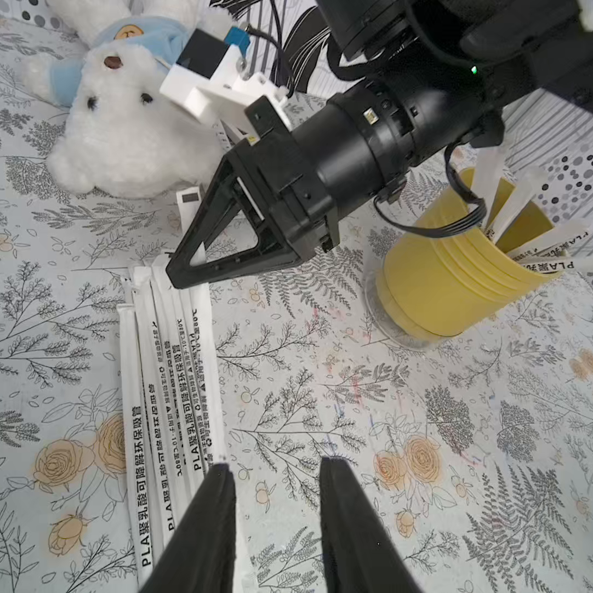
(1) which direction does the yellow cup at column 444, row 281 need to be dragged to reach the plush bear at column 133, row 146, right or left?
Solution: left
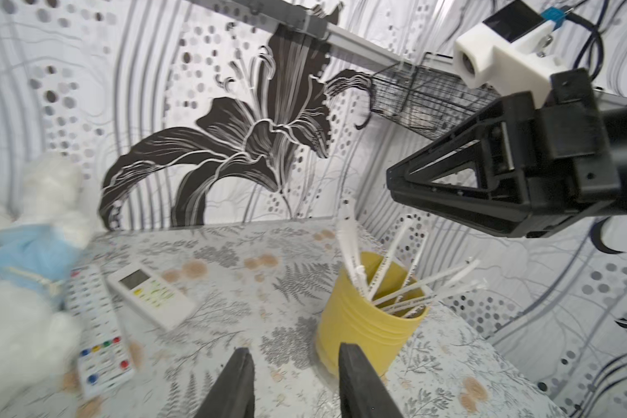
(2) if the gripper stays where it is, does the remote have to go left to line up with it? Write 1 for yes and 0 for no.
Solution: 0
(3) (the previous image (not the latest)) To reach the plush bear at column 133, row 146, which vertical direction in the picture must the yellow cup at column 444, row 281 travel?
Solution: up
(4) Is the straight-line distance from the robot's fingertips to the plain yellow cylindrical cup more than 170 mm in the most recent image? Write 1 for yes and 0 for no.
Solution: 1
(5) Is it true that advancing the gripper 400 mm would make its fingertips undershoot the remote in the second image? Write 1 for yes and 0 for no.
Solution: 0
